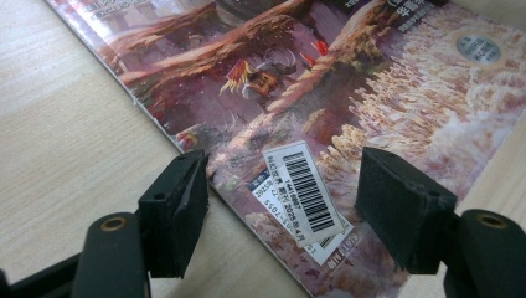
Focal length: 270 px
### To grasp the white barcode label near (304, 196), what opening width is needed? A rough figure will do. Use a full sentence.
A grasp on the white barcode label near (304, 196) requires a jaw opening of about 0.02 m.

### What's the span of the white barcode label near (304, 196) along its longest direction? A rough figure will do. Use a full sentence.
Physically, the white barcode label near (304, 196) is about 0.04 m in length.

### Which is nearer to us in this shot, the white barcode label near (304, 196) or the round silver sticker near (476, 47)? Use a full sentence.
Of the white barcode label near (304, 196) and the round silver sticker near (476, 47), the one in front from the camera's view is the white barcode label.

### Camera distance of the magazine near (298, 81)? A rough figure will do. Use a full sentence.
In camera coordinates, the magazine near (298, 81) has a depth of 0.13 m.

### Tell me the distance between the round silver sticker near (476, 47) and the white barcode label near (304, 196). A rough figure will do. Use a full sentence.
The straight-line distance between the round silver sticker near (476, 47) and the white barcode label near (304, 196) is 0.14 m.

